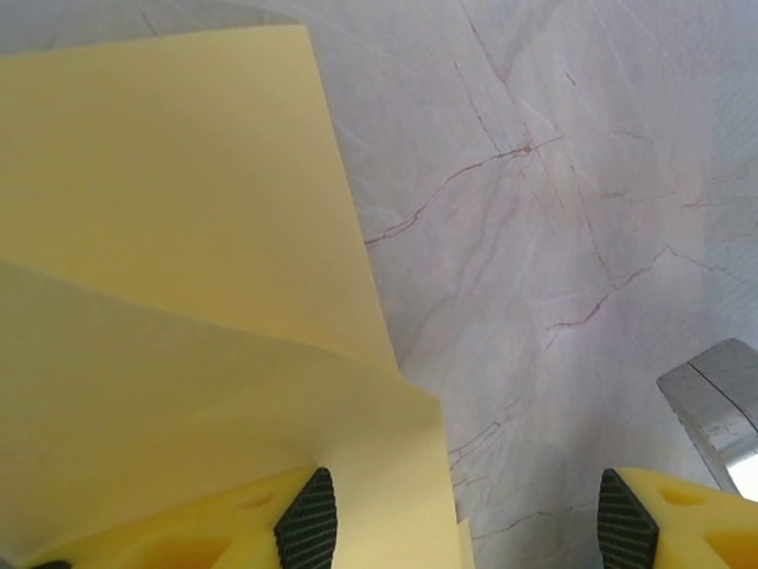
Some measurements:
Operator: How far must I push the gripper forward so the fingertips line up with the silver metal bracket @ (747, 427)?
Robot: 0.021 metres
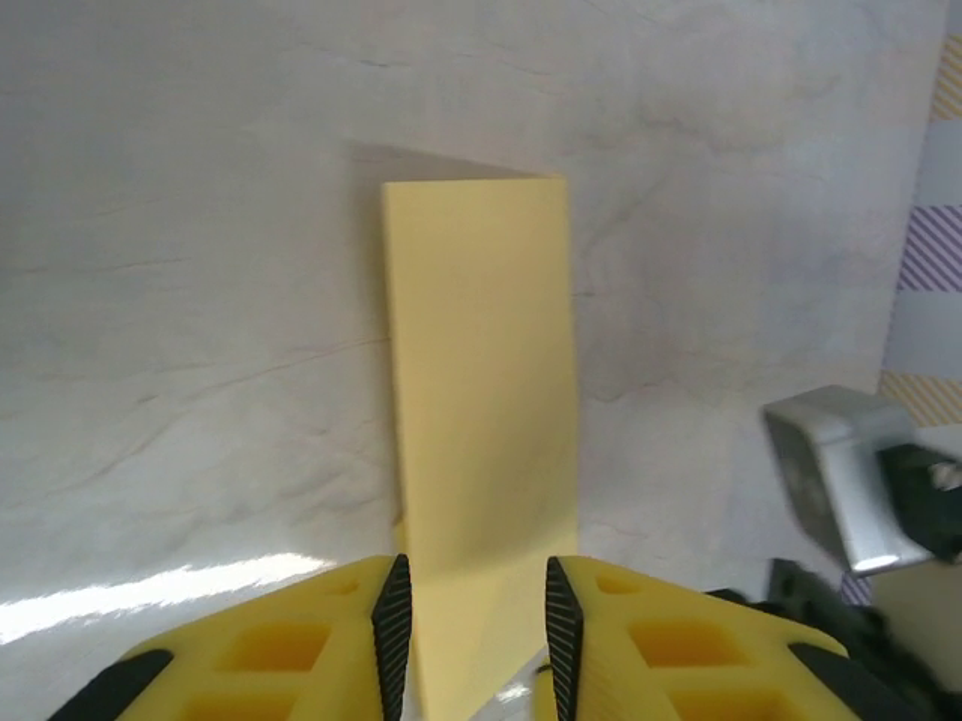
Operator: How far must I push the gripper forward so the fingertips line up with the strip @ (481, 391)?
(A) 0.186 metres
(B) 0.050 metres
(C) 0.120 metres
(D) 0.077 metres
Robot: C
